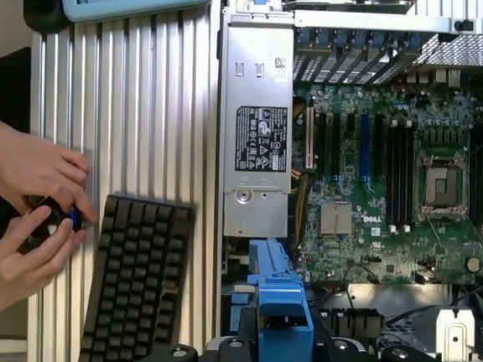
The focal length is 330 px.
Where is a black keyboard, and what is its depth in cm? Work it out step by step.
Location: (145, 237)
Edge pixels: (91, 290), (178, 305)
Size in the image = sqrt((178 - 91)^2 + (305 - 290)^2) = 88 px
True size: about 12.0 cm
Depth = focal length * true size / size in the image = 330 * 12.0 / 88 = 45.0 cm
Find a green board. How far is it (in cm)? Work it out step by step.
Location: (435, 250)
Edge pixels: (392, 86), (400, 282)
Size in the image = sqrt((400 - 392)^2 + (282 - 86)^2) = 196 px
True size: about 28.6 cm
Depth = focal length * true size / size in the image = 330 * 28.6 / 196 = 48.2 cm
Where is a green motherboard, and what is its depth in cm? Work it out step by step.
Location: (400, 157)
Edge pixels: (397, 85), (399, 283)
Size in the image = sqrt((399 - 397)^2 + (283 - 85)^2) = 198 px
True size: about 28.9 cm
Depth = focal length * true size / size in the image = 330 * 28.9 / 198 = 48.2 cm
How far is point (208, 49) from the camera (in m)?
0.489
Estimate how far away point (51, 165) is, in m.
0.445
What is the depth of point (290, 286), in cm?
12.2
